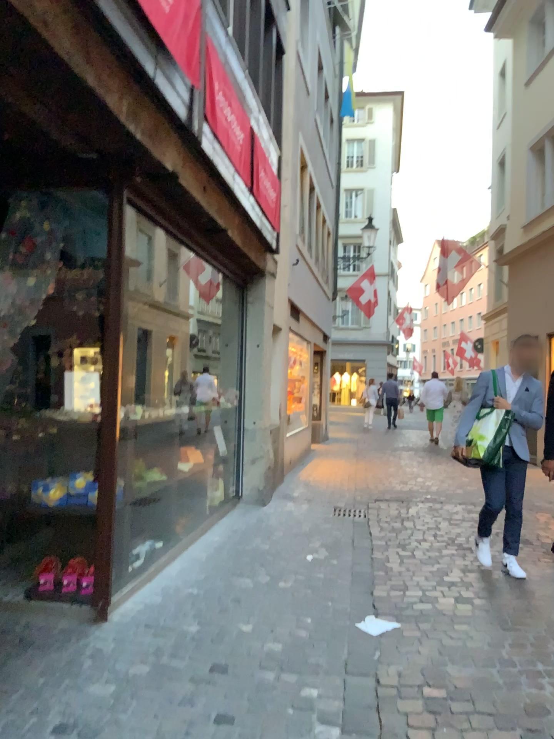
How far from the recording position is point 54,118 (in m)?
2.81

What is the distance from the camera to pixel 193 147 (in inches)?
157

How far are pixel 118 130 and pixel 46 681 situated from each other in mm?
2566

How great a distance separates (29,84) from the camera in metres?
2.50

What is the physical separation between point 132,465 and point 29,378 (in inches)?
38.8

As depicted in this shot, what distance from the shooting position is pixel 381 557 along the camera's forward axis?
192 inches

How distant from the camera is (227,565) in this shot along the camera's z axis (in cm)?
455

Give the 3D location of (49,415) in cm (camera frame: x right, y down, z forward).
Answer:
(-137, 33, 372)

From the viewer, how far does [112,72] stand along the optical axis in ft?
9.20

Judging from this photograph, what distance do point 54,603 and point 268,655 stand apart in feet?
4.39

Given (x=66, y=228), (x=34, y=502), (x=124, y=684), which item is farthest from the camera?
(x=66, y=228)

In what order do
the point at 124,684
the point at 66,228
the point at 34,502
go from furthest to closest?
the point at 66,228
the point at 34,502
the point at 124,684

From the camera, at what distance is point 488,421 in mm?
4441

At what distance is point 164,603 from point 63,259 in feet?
7.76

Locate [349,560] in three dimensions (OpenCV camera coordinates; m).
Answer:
(0.57, 1.53, 4.78)

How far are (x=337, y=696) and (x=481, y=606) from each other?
149 centimetres

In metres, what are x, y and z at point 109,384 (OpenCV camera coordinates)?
(-0.92, 0.12, 3.42)

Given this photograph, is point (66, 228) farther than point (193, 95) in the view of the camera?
Yes

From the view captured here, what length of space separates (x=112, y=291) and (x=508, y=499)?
3.13 meters

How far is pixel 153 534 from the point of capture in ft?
15.1

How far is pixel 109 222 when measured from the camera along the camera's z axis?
343 cm

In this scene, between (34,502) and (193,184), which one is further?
(193,184)

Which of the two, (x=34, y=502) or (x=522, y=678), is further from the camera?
(x=34, y=502)
